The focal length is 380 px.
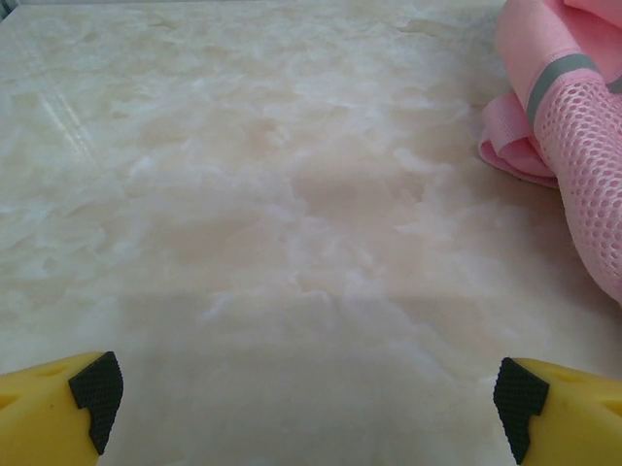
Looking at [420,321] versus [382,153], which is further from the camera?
[382,153]

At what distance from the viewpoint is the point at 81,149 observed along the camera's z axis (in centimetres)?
23.4

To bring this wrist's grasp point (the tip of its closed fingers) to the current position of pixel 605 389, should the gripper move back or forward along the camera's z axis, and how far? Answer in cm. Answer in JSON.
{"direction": "back", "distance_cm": 2.0}

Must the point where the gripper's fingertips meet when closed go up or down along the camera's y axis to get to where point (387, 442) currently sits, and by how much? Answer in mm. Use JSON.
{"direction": "down", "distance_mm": 39}

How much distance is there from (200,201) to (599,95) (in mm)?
183

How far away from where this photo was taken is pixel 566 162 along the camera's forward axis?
14.7cm

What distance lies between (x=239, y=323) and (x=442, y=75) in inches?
8.88

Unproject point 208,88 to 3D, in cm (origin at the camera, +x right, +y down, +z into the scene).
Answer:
(-6.8, -10.4, 26.9)

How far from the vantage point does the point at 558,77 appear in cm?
15.3

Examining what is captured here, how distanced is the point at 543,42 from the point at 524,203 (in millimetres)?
76

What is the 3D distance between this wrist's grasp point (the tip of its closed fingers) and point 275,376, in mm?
61

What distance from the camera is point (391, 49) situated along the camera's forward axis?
0.966 ft

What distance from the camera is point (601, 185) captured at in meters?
0.134

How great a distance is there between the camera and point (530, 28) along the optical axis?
173 millimetres

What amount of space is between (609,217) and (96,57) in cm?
34.6

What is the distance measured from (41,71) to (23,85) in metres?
0.020

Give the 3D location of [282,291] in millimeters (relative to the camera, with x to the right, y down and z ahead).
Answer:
(-10, 25, 172)

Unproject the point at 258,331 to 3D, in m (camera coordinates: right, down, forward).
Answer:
(-0.020, 0.040, 0.161)

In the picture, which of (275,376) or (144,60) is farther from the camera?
(144,60)

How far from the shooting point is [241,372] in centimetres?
15.1

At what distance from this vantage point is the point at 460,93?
0.258 meters

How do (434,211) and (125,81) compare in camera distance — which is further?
(125,81)

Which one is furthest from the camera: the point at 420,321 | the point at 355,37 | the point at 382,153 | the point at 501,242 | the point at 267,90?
the point at 355,37

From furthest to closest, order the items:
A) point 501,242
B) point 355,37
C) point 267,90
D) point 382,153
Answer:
point 355,37, point 267,90, point 382,153, point 501,242

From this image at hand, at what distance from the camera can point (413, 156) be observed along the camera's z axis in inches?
8.74

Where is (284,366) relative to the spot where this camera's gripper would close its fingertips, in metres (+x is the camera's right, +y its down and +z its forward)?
(-0.009, 0.018, 0.058)

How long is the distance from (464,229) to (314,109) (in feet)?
0.410
